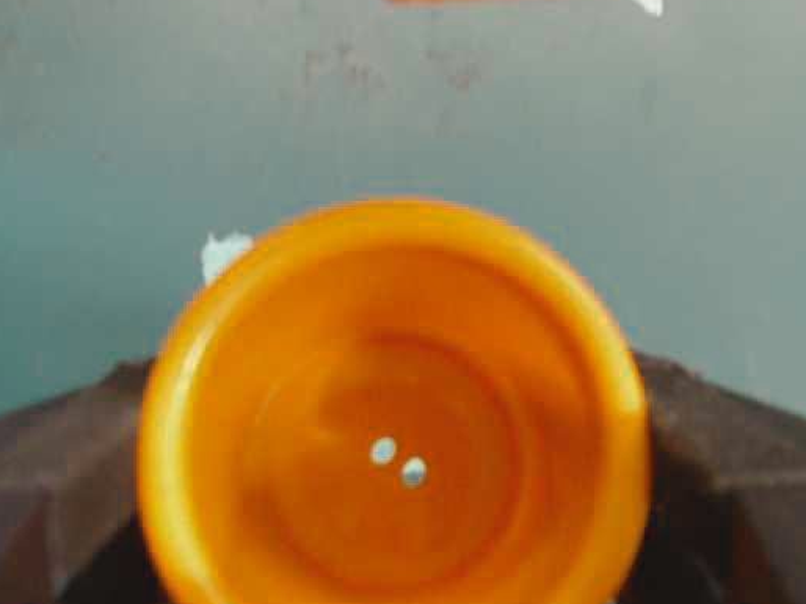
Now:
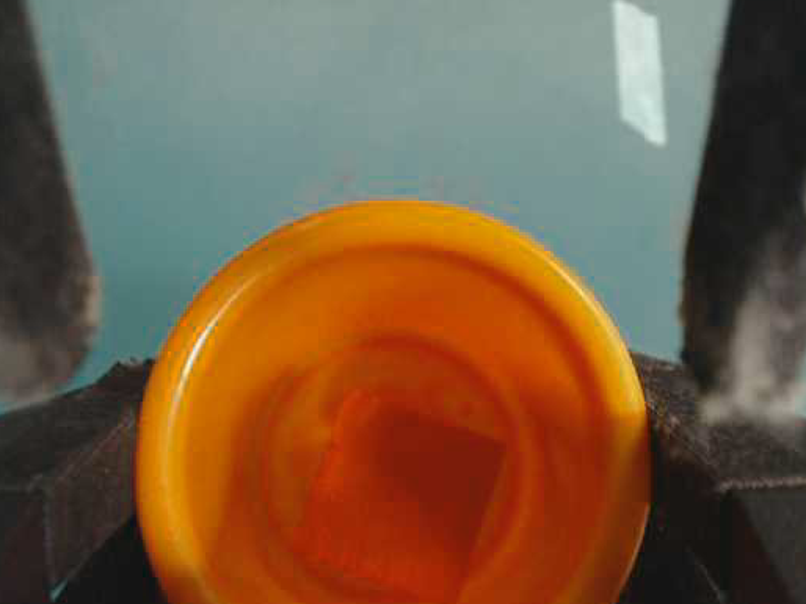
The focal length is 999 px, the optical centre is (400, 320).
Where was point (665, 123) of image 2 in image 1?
out of view
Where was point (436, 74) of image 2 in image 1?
out of view
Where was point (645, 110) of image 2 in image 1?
out of view
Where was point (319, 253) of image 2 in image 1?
moved
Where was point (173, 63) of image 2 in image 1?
out of view
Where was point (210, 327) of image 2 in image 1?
moved
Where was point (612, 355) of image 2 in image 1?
moved
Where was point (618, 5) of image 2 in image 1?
out of view
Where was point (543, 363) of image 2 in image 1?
moved
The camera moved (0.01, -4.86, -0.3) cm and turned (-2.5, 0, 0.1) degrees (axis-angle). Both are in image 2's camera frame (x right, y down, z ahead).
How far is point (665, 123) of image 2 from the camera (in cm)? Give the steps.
Match in image 1: out of view, so can't triangulate
Depth: about 26.8 cm
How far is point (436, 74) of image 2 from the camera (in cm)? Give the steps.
Match in image 1: out of view, so can't triangulate
Depth: about 27.1 cm
